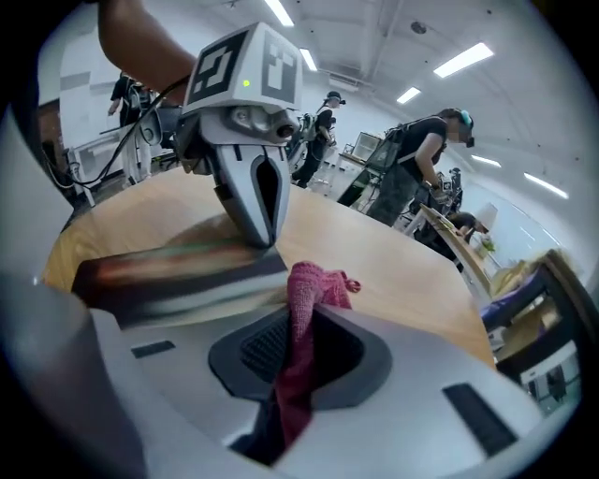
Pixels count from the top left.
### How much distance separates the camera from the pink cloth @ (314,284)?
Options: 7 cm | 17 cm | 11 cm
11 cm

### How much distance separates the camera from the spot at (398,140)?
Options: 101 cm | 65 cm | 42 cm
65 cm

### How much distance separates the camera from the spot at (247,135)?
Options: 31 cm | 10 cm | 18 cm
10 cm

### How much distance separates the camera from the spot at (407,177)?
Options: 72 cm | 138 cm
72 cm

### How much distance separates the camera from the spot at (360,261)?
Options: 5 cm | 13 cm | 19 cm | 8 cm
19 cm

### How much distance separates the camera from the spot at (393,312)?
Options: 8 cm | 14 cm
14 cm

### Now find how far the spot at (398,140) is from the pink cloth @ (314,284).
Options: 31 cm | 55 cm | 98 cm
98 cm

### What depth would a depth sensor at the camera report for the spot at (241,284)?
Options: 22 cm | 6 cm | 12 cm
12 cm

